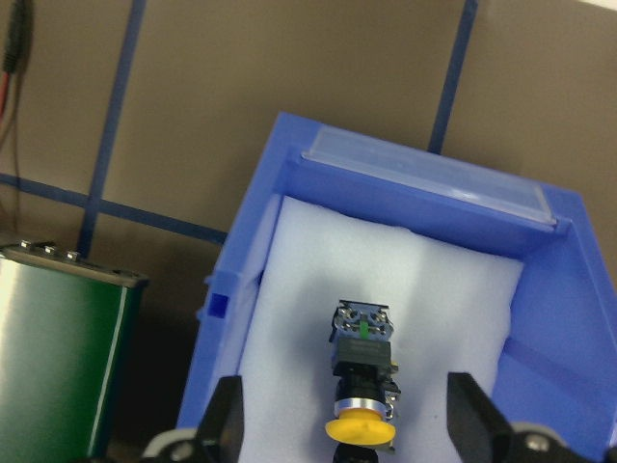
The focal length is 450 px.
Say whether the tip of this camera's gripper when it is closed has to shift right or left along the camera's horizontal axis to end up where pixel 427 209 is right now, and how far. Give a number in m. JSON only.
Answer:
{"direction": "right", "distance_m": 0.062}

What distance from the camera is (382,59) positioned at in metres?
0.333

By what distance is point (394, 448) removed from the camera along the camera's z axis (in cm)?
31.2

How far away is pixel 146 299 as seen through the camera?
0.336 meters

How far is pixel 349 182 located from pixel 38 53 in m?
0.254

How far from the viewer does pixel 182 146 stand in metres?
0.334

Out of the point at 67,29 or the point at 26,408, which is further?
the point at 67,29

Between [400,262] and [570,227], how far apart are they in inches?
4.15

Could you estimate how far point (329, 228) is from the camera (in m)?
0.307

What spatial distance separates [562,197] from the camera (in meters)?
0.285

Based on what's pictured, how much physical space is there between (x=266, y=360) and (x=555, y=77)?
0.297 m

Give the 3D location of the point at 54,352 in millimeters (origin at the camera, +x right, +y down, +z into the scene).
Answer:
(-153, 72, 268)

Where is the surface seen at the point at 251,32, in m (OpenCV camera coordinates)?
(-0.044, -0.147, 0.332)

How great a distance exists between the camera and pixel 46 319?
0.266 meters

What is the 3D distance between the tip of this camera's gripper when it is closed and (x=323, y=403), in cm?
16.3

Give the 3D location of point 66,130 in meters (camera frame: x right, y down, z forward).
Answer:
(-0.182, -0.075, 0.333)

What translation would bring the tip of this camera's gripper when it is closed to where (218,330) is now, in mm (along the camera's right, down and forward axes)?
(-52, -14, 38)

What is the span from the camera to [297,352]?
0.310 meters

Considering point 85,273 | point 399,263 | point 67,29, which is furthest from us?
point 67,29

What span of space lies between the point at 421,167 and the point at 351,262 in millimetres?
80

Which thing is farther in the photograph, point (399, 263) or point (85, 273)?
point (399, 263)

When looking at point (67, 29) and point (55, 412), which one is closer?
point (55, 412)

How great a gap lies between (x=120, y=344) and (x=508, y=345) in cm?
25.2

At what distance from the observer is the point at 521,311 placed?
0.986 ft

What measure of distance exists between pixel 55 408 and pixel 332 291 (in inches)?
7.29

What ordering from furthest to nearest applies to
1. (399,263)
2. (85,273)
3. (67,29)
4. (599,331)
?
(67,29)
(399,263)
(85,273)
(599,331)

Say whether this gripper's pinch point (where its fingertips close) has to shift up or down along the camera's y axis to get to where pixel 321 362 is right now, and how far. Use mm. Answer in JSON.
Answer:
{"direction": "down", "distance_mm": 33}
